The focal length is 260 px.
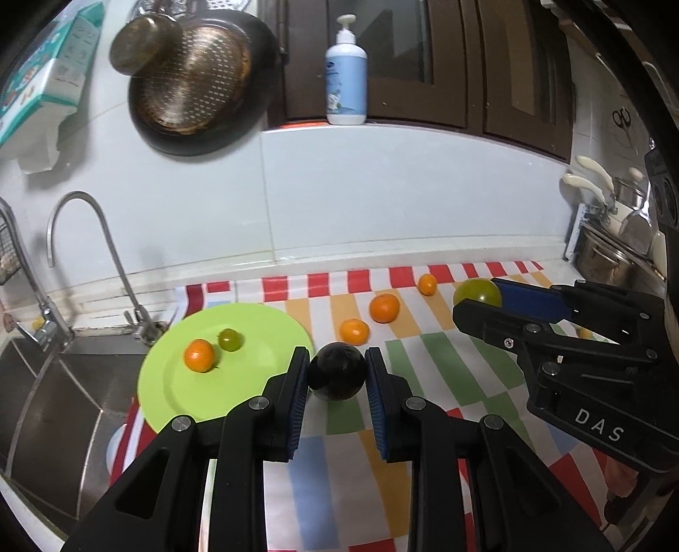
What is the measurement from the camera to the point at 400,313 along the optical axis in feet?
1.194

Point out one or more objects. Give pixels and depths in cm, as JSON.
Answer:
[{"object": "cloth", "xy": [433, 361], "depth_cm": 28.9}, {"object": "green plate", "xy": [169, 394], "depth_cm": 23.7}, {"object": "dark fruit", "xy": [336, 376], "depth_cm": 10.7}]

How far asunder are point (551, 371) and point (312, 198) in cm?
36.3

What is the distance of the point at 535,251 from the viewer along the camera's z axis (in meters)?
0.475

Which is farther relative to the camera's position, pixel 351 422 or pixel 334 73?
pixel 334 73

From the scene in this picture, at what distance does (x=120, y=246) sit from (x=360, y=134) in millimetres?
443

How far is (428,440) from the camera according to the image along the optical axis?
0.206 ft

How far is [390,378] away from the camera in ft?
0.328

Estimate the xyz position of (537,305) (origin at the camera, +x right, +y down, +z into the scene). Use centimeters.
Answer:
(11.9, 0.9, 12.1)

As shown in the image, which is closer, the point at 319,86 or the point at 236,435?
the point at 236,435

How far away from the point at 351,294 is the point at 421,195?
199mm

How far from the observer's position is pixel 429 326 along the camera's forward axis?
339mm

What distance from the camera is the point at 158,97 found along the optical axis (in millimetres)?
204

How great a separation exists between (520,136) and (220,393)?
71.9cm

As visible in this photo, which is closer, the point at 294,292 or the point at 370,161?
the point at 370,161

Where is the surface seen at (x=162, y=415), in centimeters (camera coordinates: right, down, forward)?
(-18.4, 13.3, 20.7)

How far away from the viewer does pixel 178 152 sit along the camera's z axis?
278mm

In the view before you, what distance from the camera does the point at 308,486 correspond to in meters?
0.174
